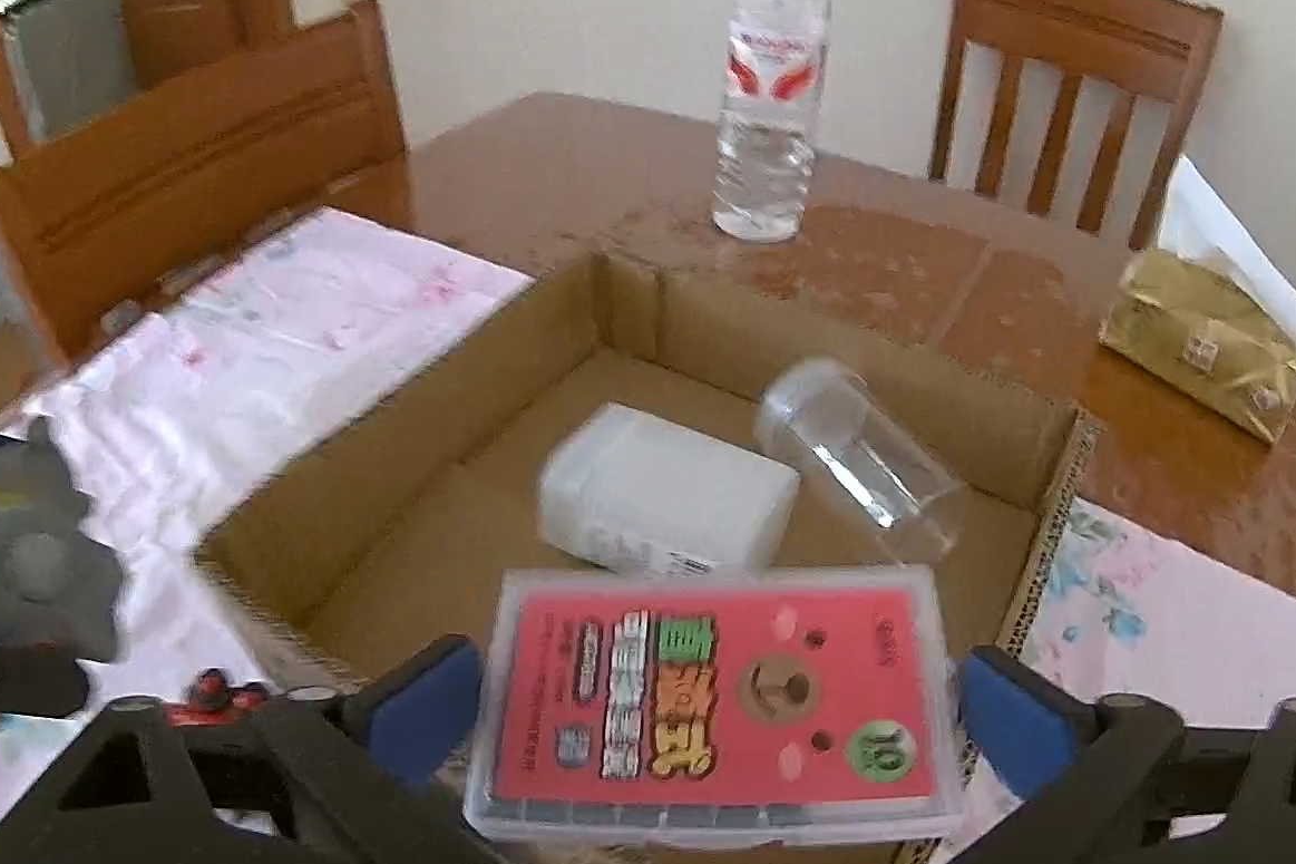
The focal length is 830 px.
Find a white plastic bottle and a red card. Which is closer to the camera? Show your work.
White plastic bottle: at (669, 504), depth ≈ 30.1 cm
Red card: at (713, 699), depth ≈ 12.7 cm
Depths: 12.7 < 30.1
Closer: red card
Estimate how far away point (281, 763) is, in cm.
7.3
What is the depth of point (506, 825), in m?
0.116
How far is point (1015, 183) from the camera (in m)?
1.163
